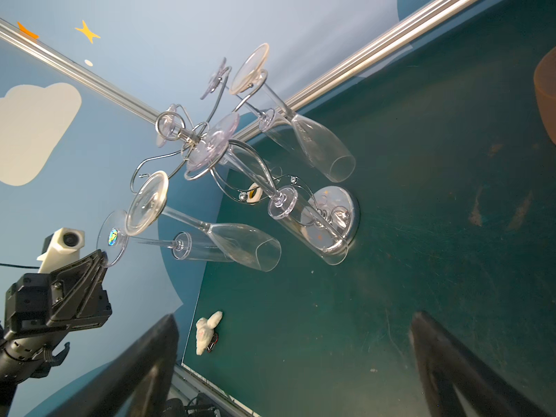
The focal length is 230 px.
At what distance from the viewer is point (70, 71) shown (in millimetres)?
715

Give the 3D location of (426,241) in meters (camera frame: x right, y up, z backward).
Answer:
(0.237, -0.048, -0.365)

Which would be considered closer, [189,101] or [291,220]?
[291,220]

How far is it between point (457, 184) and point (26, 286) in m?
0.61

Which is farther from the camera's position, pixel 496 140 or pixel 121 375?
pixel 496 140

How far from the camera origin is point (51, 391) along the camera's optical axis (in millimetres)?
642

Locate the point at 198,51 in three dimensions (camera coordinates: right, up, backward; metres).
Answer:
(-0.211, 0.392, -0.606)

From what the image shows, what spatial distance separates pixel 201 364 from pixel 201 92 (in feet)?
2.49

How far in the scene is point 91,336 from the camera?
2.297 ft

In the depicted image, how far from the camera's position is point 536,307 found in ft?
0.86

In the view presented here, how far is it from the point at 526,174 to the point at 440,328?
36.4 centimetres

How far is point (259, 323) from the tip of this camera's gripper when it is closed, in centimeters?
52.9

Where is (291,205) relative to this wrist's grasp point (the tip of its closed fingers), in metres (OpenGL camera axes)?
(0.014, 0.048, -0.191)

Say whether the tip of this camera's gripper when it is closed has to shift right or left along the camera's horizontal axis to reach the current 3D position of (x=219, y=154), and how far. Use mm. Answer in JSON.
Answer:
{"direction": "left", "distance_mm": 57}

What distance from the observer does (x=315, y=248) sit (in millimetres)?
508

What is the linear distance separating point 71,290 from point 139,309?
1.733 feet

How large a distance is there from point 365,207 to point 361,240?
2.44 inches

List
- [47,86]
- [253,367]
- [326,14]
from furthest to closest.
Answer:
[47,86] > [253,367] > [326,14]

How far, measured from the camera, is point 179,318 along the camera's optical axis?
0.85 meters

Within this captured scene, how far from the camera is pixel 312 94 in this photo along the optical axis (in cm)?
61.1

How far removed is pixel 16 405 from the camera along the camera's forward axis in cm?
60.3

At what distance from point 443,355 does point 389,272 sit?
35.0cm

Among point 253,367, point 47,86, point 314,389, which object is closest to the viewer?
point 314,389

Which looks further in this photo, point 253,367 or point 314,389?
point 253,367

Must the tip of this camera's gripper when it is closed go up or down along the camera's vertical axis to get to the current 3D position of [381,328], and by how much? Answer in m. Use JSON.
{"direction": "down", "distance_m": 0.134}

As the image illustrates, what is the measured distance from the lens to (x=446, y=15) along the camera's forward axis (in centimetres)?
39.0

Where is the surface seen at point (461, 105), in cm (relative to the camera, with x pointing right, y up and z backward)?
(32.3, 16.9, -38.3)
